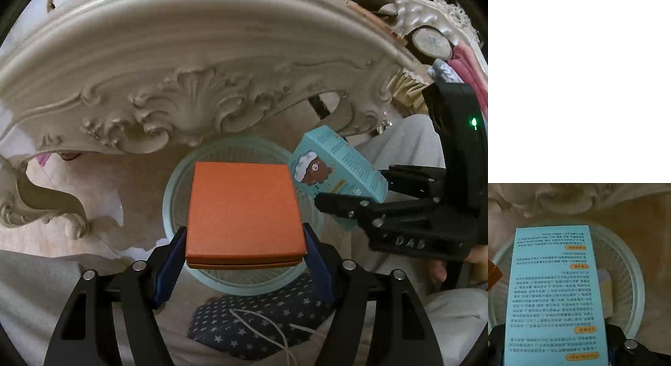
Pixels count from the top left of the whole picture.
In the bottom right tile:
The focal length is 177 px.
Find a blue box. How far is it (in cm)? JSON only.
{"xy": [554, 295], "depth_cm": 8.2}
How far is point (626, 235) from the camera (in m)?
0.465
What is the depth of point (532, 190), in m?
0.193
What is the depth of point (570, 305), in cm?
8.0
